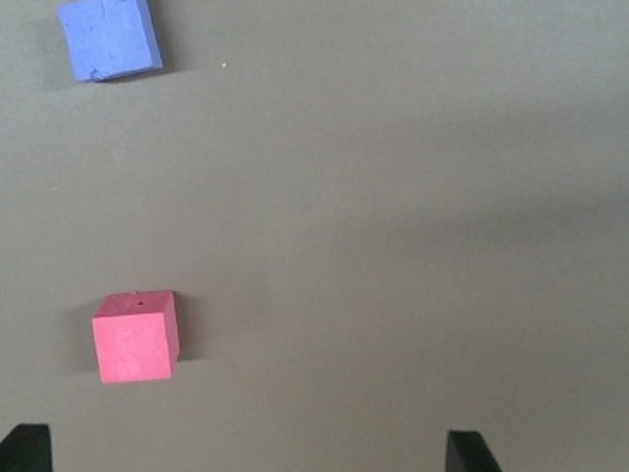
If you spun the picture half a turn, which of the block at [107, 28] or the red-pink cube at [135, 324] would sit lower in the frame?
a. the red-pink cube
b. the block
b. the block
Would a gripper entering from the right border of the photo reach the red-pink cube at [135, 324] sooner than one entering from the left border?
a. no
b. yes
a. no
